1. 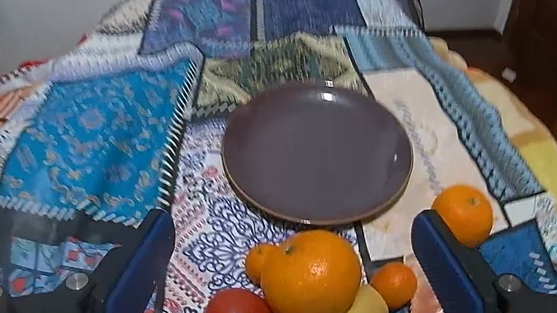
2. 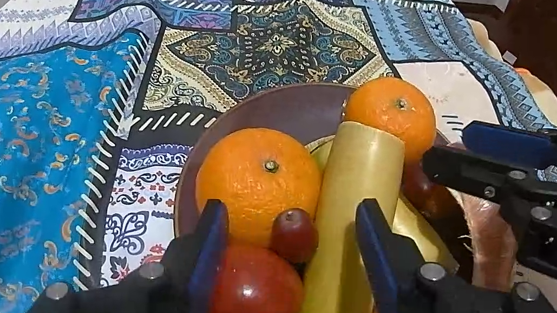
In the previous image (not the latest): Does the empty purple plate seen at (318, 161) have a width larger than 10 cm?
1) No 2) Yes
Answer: 2) Yes
